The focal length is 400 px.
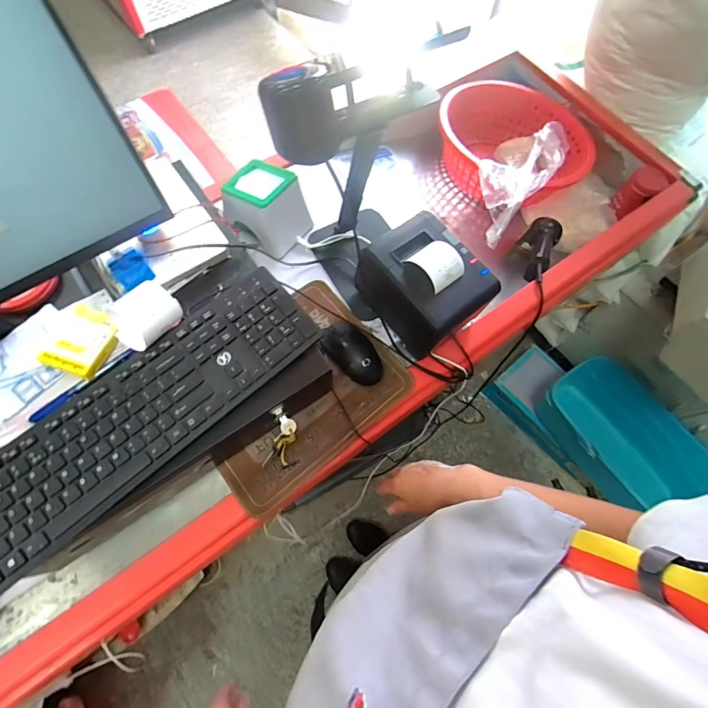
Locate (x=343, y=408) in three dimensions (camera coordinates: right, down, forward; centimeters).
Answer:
(-1.5, 8.2, 59.0)

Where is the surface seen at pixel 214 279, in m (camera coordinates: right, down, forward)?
(-0.194, -0.104, 0.551)

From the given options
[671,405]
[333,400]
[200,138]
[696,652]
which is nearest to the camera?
[696,652]

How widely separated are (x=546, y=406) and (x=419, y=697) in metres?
1.087

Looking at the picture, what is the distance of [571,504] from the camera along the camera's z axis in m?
0.415

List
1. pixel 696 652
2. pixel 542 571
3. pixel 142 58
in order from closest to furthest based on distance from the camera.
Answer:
pixel 696 652, pixel 542 571, pixel 142 58

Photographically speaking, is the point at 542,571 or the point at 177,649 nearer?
the point at 542,571

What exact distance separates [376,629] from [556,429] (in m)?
1.073

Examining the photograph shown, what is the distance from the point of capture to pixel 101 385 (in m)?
0.457

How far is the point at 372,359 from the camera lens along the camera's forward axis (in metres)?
0.605

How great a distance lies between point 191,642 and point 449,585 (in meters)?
1.262

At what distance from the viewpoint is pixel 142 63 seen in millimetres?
2086

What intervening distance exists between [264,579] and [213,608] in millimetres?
170

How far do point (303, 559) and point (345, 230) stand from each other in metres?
1.044

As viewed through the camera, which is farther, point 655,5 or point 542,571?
point 655,5

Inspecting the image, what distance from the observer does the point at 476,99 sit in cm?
93.7

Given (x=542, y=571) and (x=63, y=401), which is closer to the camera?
(x=542, y=571)

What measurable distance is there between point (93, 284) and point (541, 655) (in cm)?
61.4

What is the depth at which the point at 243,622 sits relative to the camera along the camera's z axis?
1.190 m

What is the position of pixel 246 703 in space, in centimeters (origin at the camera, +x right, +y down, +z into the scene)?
(-14.2, 46.0, 52.0)

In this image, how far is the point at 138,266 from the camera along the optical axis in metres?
0.496

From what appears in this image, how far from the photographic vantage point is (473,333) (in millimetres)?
777

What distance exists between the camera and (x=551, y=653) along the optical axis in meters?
0.200
